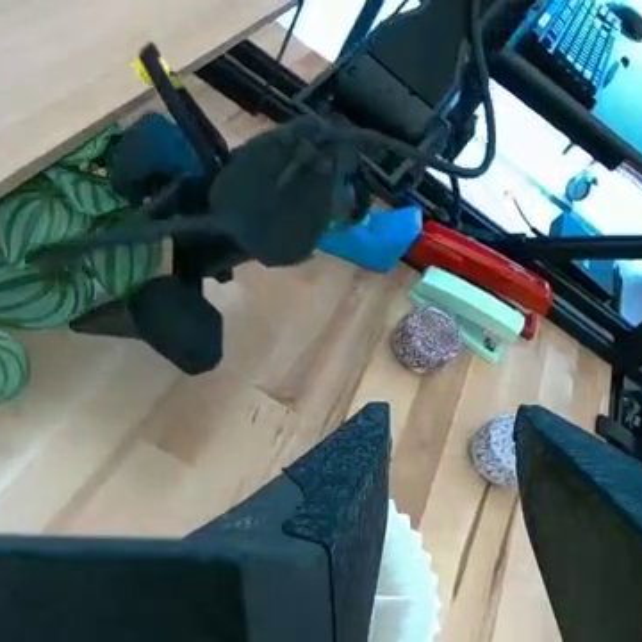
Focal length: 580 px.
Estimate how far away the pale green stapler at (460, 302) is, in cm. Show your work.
Physical size ≈ 10.9 cm
Edges: (425, 274), (508, 341)
Size in the image = √((508 - 425)² + (341 - 274)²) = 107 px
Depth = focal length · physical size / size in the image = 580 · 10.9 / 107 = 59.1 cm
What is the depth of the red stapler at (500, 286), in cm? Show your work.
Physical size ≈ 16.2 cm
Edges: (422, 235), (544, 315)
Size in the image = √((544 - 422)² + (315 - 235)²) = 146 px
Depth = focal length · physical size / size in the image = 580 · 16.2 / 146 = 64.4 cm
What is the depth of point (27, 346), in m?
0.39
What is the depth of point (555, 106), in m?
0.96
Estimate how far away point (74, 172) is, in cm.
31.8
